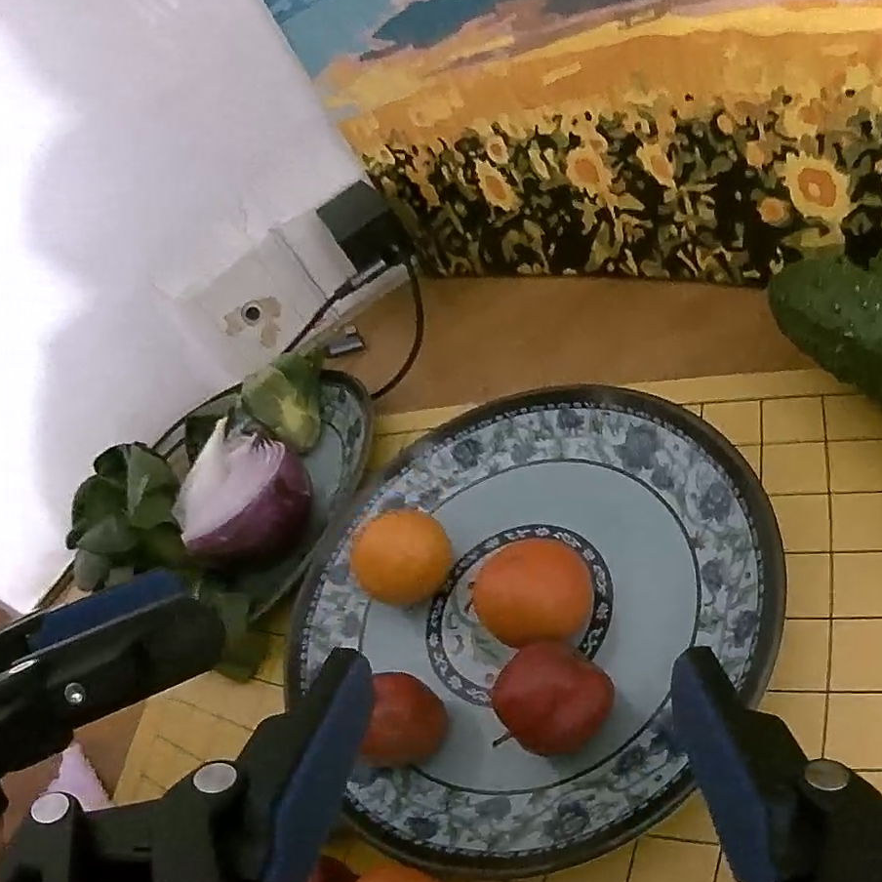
Turning the camera which way, right or left, would succeed in moving the large blue-patterned plate at (619,475) toward the centre of the frame?
right

With y pointing up, when moving the mouse from the sunflower painting to the red apple-like fruit at (553,700), is the vertical offset positive or negative?
negative

If the picture were gradually cropped from its left side, which of the sunflower painting or the red apple-like fruit at (553,700) would survive longer?
the sunflower painting

If the gripper were directly over the sunflower painting but should be over the red apple-like fruit at (553,700), which way should it shift to correct the error, right or left?
left

Ranking the objects by how close they appear to the image's bottom edge, closest first, does the red apple-like fruit at (553,700) rank above the sunflower painting?
yes

